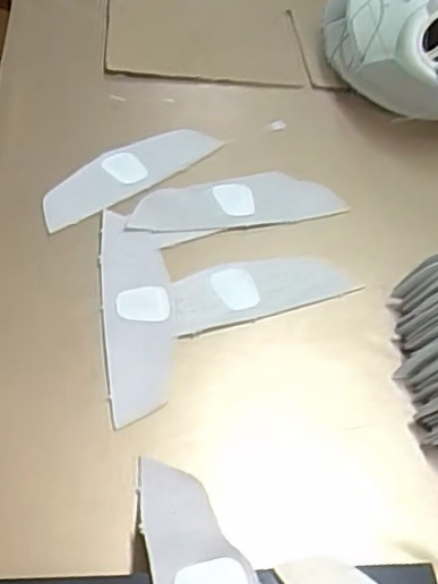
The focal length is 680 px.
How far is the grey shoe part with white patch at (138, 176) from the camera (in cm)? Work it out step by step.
Opposite edges: (45, 224), (219, 140)
Real size: about 17.0 cm
Size in the image = sqrt((219 - 45)^2 + (224 - 140)^2) = 193 px
Depth = focal length * real size / size in the image = 680 * 17.0 / 193 = 59.9 cm
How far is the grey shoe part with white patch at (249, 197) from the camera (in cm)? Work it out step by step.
Opposite edges: (125, 224), (344, 202)
Real size: about 18.6 cm
Size in the image = sqrt((344 - 125)^2 + (224 - 202)^2) = 220 px
Depth = focal length * real size / size in the image = 680 * 18.6 / 220 = 57.5 cm
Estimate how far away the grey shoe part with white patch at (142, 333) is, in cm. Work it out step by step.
Opposite edges: (109, 210), (127, 425)
Real size: about 16.0 cm
Size in the image = sqrt((127 - 109)^2 + (425 - 210)^2) = 216 px
Depth = focal length * real size / size in the image = 680 * 16.0 / 216 = 50.4 cm
